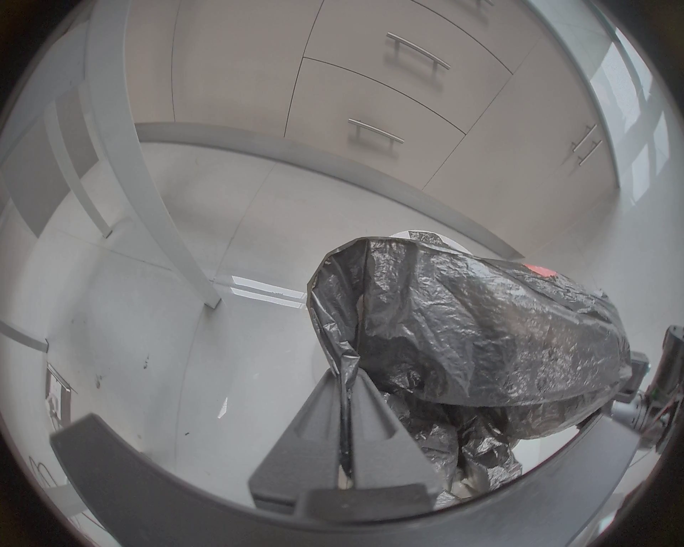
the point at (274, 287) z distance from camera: 35.7 cm
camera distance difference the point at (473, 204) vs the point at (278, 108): 19.7 cm
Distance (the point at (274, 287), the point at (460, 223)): 76.9 cm
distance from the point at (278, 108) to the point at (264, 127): 7.1 cm
